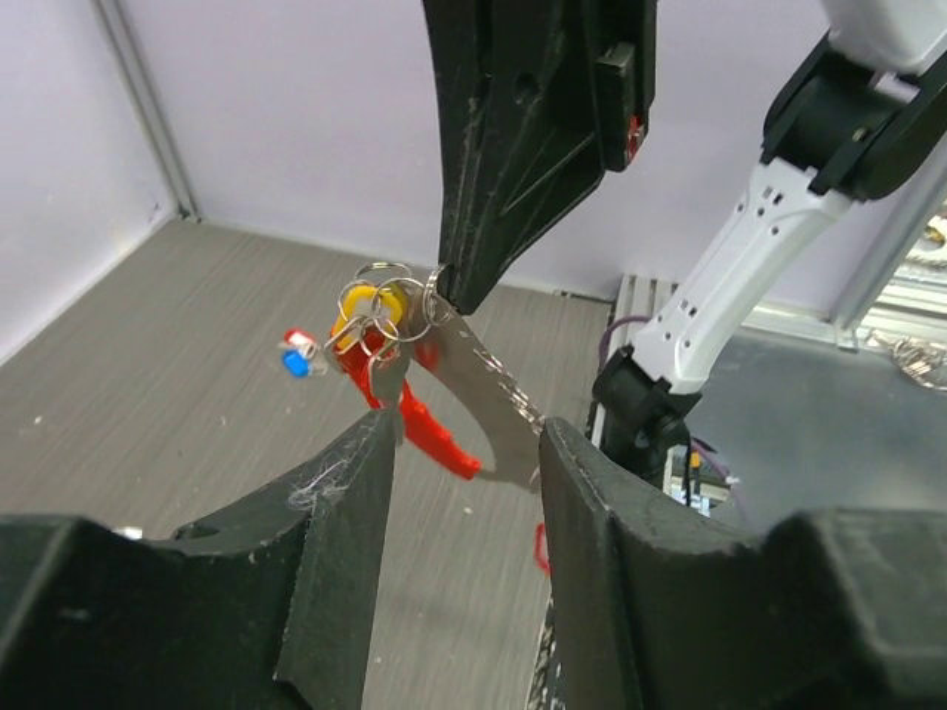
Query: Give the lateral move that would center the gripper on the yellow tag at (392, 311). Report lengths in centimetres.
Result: 2.6 centimeters left
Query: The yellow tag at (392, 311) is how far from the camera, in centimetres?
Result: around 19.8 centimeters
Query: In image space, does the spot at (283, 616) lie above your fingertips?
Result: no
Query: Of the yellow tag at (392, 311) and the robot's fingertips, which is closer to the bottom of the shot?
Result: the robot's fingertips
